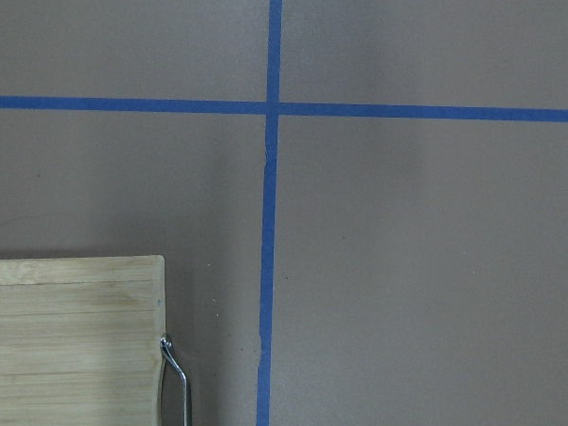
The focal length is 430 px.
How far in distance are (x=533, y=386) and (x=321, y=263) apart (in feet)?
0.662

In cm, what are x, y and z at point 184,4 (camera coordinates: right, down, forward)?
(-8.2, -17.4, 36.0)

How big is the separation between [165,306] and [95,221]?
9.0 centimetres

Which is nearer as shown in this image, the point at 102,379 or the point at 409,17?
the point at 102,379

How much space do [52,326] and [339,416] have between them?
9.31 inches

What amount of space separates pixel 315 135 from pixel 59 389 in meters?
0.282

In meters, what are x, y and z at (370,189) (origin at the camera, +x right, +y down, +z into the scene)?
(0.072, -0.019, 0.357)

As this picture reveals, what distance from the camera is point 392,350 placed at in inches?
13.93

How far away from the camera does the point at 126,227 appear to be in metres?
0.355

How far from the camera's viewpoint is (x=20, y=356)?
13.16 inches

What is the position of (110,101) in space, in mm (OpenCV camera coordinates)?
(-143, -92, 358)

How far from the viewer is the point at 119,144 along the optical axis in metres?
0.357

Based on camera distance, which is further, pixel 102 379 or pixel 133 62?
pixel 133 62

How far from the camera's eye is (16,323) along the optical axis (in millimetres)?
335

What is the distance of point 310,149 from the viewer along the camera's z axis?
358mm

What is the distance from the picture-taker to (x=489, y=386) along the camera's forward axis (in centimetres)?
35.3

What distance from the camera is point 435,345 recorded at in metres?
0.354

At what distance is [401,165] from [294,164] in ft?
0.288

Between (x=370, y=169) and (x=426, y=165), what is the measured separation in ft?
0.154

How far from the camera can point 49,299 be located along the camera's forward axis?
335 millimetres
